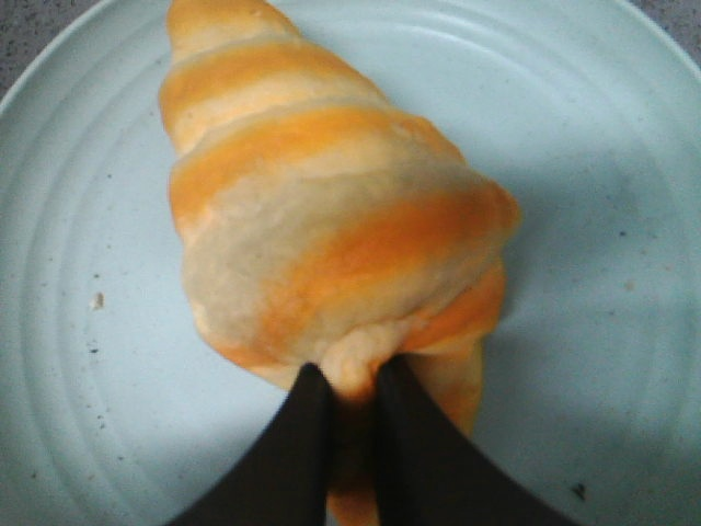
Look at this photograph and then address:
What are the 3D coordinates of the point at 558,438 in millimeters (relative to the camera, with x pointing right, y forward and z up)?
(50, 132, -46)

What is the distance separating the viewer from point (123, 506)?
131 mm

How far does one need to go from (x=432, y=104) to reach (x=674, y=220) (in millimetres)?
75

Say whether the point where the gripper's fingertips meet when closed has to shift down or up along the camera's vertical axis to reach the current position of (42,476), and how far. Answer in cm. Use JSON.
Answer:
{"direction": "down", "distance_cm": 2.1}

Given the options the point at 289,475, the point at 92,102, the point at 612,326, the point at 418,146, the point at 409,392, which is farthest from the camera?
the point at 92,102

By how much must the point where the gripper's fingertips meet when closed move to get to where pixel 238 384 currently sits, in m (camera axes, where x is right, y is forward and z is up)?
(-0.031, 0.025, -0.003)

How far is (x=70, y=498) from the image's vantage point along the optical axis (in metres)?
0.128

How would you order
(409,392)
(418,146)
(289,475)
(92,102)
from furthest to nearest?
1. (92,102)
2. (418,146)
3. (409,392)
4. (289,475)

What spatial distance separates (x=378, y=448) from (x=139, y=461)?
7.5cm

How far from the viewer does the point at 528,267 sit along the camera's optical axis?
0.149 metres

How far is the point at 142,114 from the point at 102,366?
3.04 inches

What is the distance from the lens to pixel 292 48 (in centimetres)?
13.3

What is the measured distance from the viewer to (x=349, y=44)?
176 millimetres

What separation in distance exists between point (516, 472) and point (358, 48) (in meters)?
0.133

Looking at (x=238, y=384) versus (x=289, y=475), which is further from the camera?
(x=238, y=384)

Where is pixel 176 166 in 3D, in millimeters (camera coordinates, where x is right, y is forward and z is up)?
(-41, 124, 20)

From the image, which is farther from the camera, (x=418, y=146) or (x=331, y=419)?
(x=418, y=146)

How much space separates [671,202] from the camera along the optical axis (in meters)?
0.145

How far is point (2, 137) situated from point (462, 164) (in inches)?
4.87

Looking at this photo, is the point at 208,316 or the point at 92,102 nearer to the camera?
the point at 208,316

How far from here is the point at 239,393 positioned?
14.1cm

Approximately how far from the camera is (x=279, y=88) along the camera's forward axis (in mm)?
126

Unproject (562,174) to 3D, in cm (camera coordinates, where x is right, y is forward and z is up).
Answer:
(6.0, 15.7, 2.2)

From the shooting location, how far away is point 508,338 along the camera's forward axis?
0.469ft

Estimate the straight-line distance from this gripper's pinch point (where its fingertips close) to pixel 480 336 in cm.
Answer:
3.1

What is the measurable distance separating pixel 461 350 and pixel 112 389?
0.092 meters

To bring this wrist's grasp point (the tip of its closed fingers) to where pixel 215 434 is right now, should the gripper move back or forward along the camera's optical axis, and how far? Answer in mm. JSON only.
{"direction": "forward", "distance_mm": 21}
